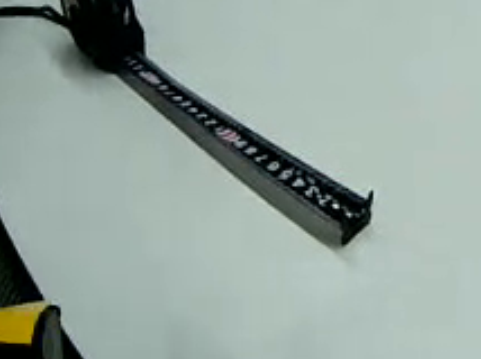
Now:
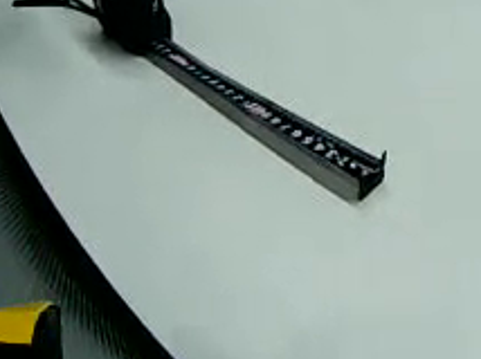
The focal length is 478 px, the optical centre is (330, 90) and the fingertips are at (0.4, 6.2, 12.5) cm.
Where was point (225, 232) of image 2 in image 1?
[193, 279]
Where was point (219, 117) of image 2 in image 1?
[190, 144]
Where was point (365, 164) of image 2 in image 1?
[349, 205]
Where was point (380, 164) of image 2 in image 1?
[366, 205]
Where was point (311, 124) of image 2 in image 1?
[289, 155]
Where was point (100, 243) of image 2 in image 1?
[56, 290]
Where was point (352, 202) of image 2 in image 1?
[334, 247]
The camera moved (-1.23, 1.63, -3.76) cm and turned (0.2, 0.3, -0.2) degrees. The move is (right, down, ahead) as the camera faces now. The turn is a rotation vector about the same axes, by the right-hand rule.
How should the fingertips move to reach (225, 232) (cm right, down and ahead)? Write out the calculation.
Match in image 1: (193, 279)
Lens distortion: too large to triangulate
Depth ≈ 26.3 cm
Right of the camera ≈ -6.0 cm
Down from the camera ≈ 8.2 cm
Offset = (right, down, depth) − fingertips = (-6.0, 8.2, 26.3) − (0.4, 6.2, 12.5) = (-6.4, 2.0, 13.8) cm
Would the fingertips close on that exact spot? no
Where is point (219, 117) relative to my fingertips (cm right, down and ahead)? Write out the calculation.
Match in image 1: (190, 144)
Lens distortion: small
Without the rotation = (190, 144) rotated by (-0.2, -0.3, 0.2) degrees = (187, 145)
Shift in x = 187 − 219 = -32 px
Pixels from centre = 187 − 330 = -143 px
Depth = (focal length × move right − pixels from centre × move ahead) / shift = (478 × (-1.23) − (-143) × (-3.76)) / (-32) = (-587.94 − 537.68) / (-32) = -1125.62 / (-32) = 35.2 cm
Right of the camera ≈ -8.4 cm
Down from the camera ≈ 2.0 cm
Offset = (right, down, depth) − fingertips = (-8.4, 2.0, 35.2) − (0.4, 6.2, 12.5) = (-8.8, -4.2, 22.7) cm
Would the fingertips close on that exact spot? no
